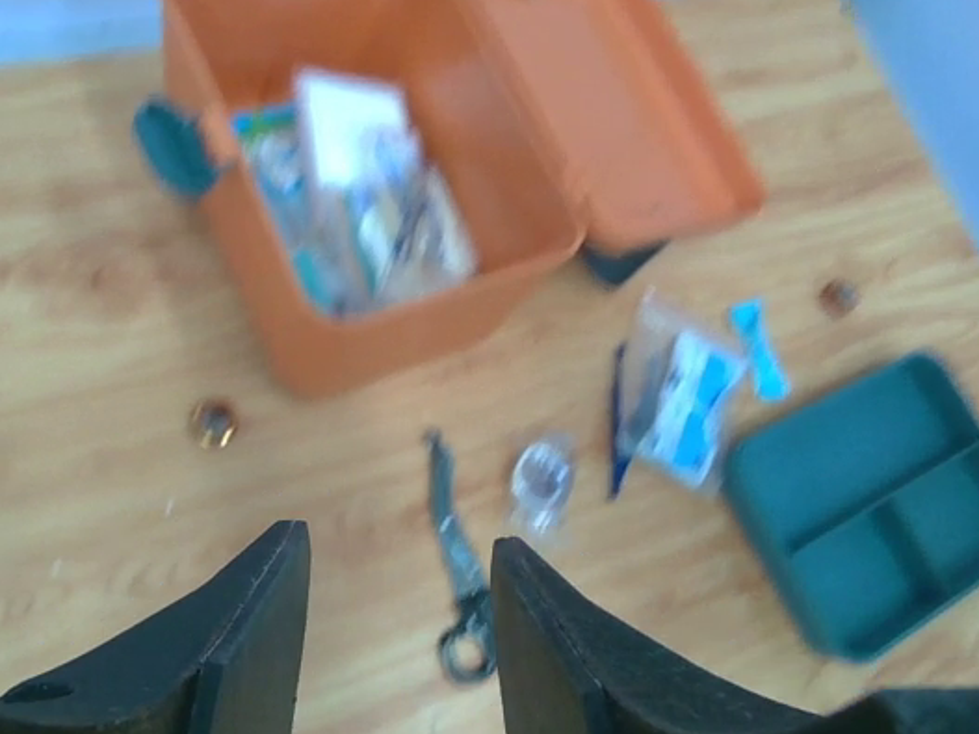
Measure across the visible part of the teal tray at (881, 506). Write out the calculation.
Actual size ≈ 15.9 cm
Edges: (815, 401), (941, 610)
Size in pixels = √((941 − 815)² + (610 − 401)²) = 244 px
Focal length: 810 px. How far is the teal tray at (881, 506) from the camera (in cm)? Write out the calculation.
Depth = focal length × actual size ÷ size in pixels = 810 × 15.9 ÷ 244 = 52.8 cm
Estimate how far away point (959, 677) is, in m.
0.535
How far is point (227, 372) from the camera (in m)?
0.467
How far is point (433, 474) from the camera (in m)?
0.479
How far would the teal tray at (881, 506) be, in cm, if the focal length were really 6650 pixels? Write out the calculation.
Depth = focal length × actual size ÷ size in pixels = 6650 × 15.9 ÷ 244 = 433.3 cm
